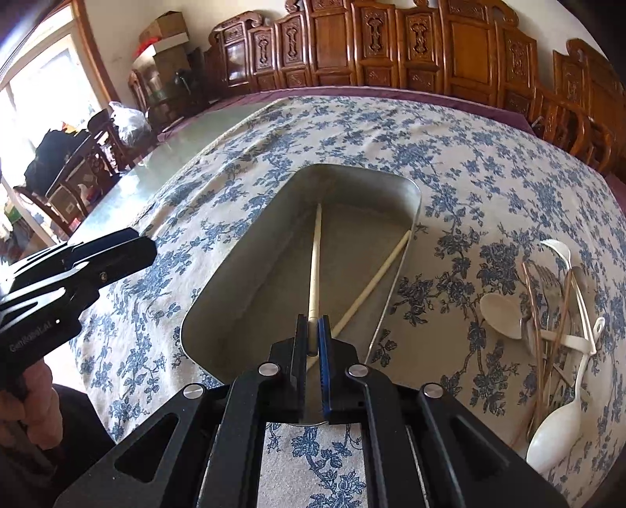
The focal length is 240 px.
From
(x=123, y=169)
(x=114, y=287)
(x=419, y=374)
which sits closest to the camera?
(x=419, y=374)

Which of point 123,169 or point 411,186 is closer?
point 411,186

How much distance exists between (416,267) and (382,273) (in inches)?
1.37

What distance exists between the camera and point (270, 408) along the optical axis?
0.067 meters

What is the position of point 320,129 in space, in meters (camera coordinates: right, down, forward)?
(0.016, -0.253, 0.405)

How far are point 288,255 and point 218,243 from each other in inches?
3.73

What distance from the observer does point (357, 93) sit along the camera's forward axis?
87.1cm

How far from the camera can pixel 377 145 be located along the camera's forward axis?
33.6cm

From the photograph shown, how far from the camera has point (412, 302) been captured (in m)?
0.185

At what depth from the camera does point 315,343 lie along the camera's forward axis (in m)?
0.108

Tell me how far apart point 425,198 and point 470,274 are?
0.358 ft

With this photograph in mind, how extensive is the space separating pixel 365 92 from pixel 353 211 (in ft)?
3.104

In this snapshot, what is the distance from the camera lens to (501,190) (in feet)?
0.786

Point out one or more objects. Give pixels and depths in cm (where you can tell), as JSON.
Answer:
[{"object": "metal tray", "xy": [219, 297], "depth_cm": 17.7}, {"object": "large white spoon", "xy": [555, 433]}]

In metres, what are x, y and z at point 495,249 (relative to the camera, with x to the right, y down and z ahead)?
(0.188, -0.014, 0.193)

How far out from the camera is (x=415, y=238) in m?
0.222

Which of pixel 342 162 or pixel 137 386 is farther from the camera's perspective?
pixel 342 162

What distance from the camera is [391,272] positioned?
0.203 meters
